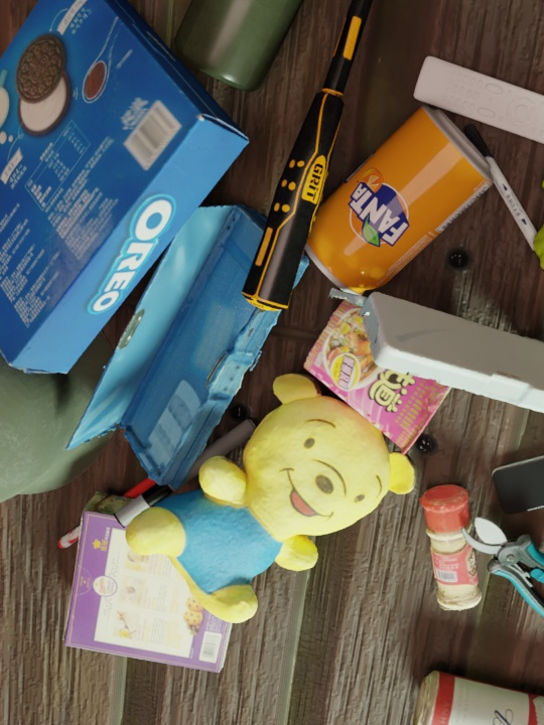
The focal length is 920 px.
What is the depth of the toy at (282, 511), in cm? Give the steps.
Edges: (188, 589), (361, 416)
Physical size ≈ 20.4 cm
Apparent size = √((361 - 188)² + (589 - 416)²) = 245 px
Depth = focal length · physical size / apparent size = 920 · 20.4 / 245 = 76.6 cm
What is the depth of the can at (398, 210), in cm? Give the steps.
Edges: (465, 135), (325, 276)
Physical size ≈ 15.2 cm
Apparent size = √((465 - 325)² + (276 - 135)²) = 199 px
Depth = focal length · physical size / apparent size = 920 · 15.2 / 199 = 70.3 cm
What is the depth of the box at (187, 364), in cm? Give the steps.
Edges: (263, 215), (139, 462)
Physical size ≈ 22.0 cm
Apparent size = √((263 - 139)² + (462 - 215)²) = 276 px
Depth = focal length · physical size / apparent size = 920 · 22.0 / 276 = 73.3 cm
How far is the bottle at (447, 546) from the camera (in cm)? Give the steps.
Edges: (442, 484), (459, 610)
Physical size ≈ 11.3 cm
Apparent size = √((459 - 442)² + (610 - 484)²) = 127 px
Depth = focal length · physical size / apparent size = 920 · 11.3 / 127 = 81.9 cm
